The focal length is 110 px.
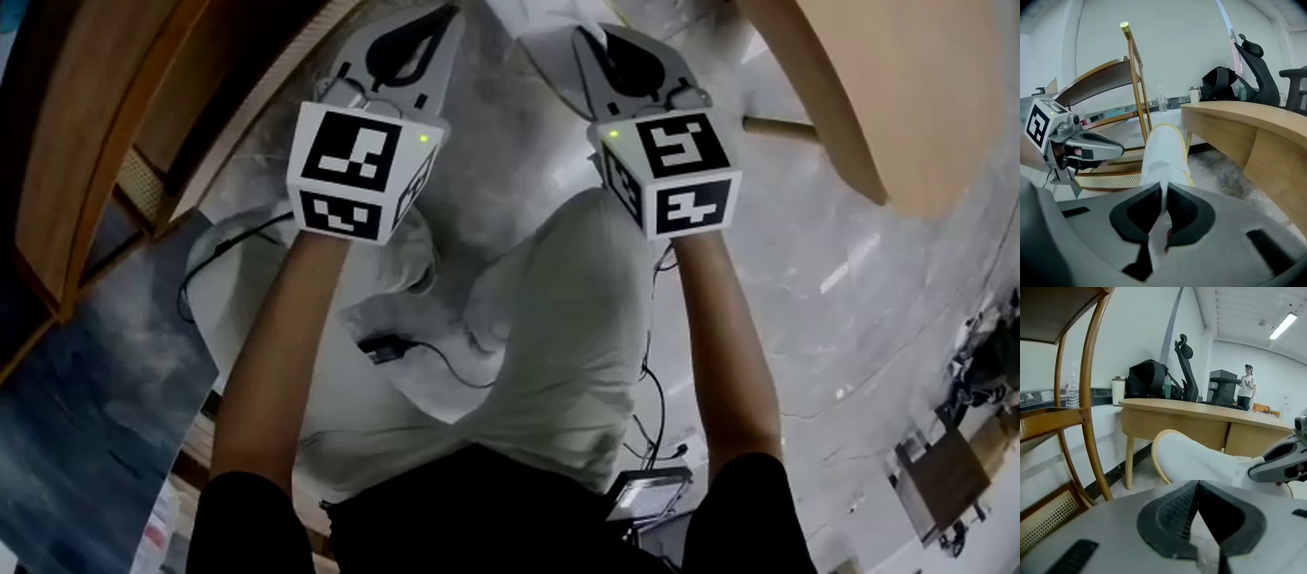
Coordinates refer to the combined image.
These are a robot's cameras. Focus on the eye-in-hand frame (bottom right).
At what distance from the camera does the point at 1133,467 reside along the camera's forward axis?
76.1 centimetres

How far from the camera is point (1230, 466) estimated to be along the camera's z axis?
5.39 inches

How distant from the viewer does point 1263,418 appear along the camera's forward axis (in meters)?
0.324

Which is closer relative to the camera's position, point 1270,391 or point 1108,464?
point 1108,464

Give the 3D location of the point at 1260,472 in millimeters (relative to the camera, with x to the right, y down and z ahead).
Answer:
(136, 65, 107)

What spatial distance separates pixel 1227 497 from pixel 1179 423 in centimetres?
31.3

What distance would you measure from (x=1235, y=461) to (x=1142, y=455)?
2.497 feet

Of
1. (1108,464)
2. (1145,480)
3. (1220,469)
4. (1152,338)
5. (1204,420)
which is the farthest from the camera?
(1152,338)

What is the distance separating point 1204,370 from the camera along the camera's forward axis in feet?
8.290

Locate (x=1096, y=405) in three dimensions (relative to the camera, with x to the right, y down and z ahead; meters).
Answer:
(-0.461, -0.167, 0.706)

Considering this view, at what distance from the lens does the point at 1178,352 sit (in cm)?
77.9

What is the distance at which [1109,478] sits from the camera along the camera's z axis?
574 millimetres

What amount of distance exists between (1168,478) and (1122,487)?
22.26 inches

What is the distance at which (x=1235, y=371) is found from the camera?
279.5 centimetres

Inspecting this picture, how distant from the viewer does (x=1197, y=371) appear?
258.6 cm

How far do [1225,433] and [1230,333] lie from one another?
14.453 feet

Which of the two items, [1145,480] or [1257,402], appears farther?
[1257,402]

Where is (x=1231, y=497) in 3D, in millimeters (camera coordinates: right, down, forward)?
(45, 50, 59)

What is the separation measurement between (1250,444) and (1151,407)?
0.363m

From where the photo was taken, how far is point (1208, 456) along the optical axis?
0.488ft

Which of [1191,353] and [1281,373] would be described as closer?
[1191,353]

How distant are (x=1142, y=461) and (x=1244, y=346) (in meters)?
4.617

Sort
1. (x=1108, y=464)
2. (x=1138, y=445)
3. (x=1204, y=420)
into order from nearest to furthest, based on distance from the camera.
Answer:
(x=1204, y=420) → (x=1108, y=464) → (x=1138, y=445)
